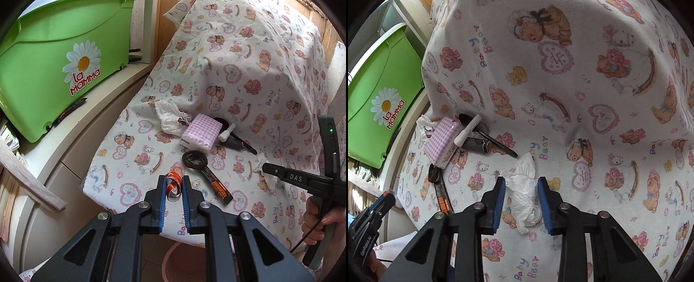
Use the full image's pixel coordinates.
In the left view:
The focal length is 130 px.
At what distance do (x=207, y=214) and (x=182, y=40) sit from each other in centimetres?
35.7

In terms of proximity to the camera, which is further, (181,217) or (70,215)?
(70,215)

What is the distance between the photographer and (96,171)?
18.8cm

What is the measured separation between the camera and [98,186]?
0.174m

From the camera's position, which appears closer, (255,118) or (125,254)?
(125,254)

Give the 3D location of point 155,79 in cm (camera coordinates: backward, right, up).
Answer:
(-31.0, -4.2, 16.6)

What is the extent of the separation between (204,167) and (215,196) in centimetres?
5.0

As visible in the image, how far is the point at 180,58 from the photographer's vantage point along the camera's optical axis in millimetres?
270

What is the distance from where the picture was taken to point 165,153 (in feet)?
0.723

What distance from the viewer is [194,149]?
0.219m

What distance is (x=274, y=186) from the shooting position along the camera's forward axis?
18.4cm

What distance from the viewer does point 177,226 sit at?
0.154 metres

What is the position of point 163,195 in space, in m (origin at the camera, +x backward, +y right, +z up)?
(-0.091, -0.006, -0.037)

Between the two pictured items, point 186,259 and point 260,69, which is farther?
point 186,259

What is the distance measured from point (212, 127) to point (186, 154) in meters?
0.069

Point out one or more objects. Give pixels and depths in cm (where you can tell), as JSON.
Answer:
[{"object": "pink bin", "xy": [183, 262]}, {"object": "bear-print cloth", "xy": [270, 71], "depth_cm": 15.8}, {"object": "dark wrapper", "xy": [207, 173], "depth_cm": 19.9}, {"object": "curled red-and-silver wrapper", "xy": [172, 187], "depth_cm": 10.8}, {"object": "pink checked tissue pack", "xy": [201, 135], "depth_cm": 21.4}]

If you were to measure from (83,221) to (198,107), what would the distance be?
0.486 metres

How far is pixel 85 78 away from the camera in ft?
0.777
